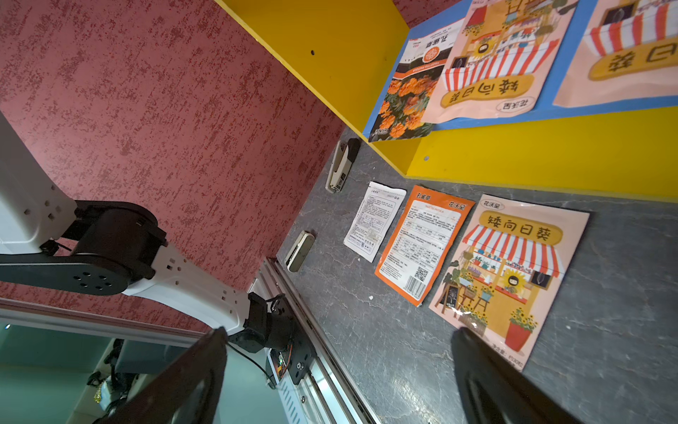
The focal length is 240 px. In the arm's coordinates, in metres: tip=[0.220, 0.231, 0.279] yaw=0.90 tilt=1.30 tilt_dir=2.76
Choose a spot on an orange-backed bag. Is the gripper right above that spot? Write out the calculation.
Orange-backed bag: pixel (434, 215)
Where the gripper would land: (529, 396)
Gap right in the picture ~ -0.031 m
Gap up in the picture ~ 0.226 m
Picture right, in the arm's axes = (cos(yaw), sin(yaw)) = (cos(0.90), sin(0.90)) = (0.622, 0.783)
Picture up, in the arm's axes = (-sin(yaw), cos(yaw)) = (-0.783, 0.622)
Move = gap right * picture right + gap up * picture up = -0.031 * (0.622, 0.783) + 0.226 * (-0.783, 0.622) = (-0.196, 0.116) m
Target = tip + move = (0.220, 0.231) + (-0.196, 0.116) = (0.024, 0.347) m
Length of the move = sqrt((-0.196)**2 + 0.116**2) = 0.228 m
Lined up (within 0.02 m)? 0.228 >= 0.02, so no
